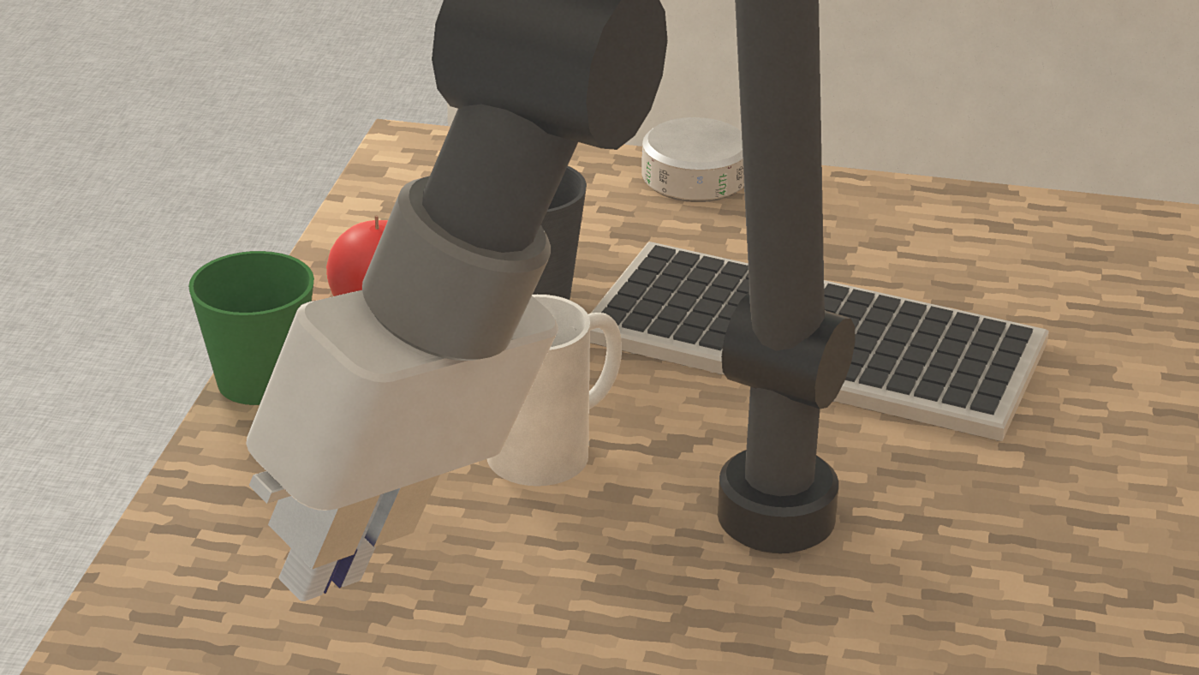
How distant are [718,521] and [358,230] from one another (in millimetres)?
350

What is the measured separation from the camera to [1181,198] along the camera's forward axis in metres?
1.952

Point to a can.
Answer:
[694, 159]

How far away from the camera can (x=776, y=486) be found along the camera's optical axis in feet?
4.187

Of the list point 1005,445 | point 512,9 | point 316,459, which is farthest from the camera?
point 1005,445

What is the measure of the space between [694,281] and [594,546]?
0.297m

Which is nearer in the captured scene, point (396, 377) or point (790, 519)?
point (396, 377)

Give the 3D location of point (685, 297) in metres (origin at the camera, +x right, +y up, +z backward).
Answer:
(0.061, 0.028, -1.505)

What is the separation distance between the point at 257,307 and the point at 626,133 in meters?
0.761

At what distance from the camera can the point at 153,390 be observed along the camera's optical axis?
2.764 metres

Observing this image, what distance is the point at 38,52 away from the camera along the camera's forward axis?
11.876 ft

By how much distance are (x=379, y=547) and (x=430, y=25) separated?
2.544m

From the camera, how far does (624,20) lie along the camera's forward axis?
27.52 inches

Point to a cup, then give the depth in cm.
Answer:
(247, 335), 137.4 cm

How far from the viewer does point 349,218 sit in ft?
5.342

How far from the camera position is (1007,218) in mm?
1643

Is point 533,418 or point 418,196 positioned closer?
point 418,196

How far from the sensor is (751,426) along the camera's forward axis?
1269 mm

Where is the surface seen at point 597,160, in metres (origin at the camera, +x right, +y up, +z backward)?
(-0.002, 0.142, -1.714)
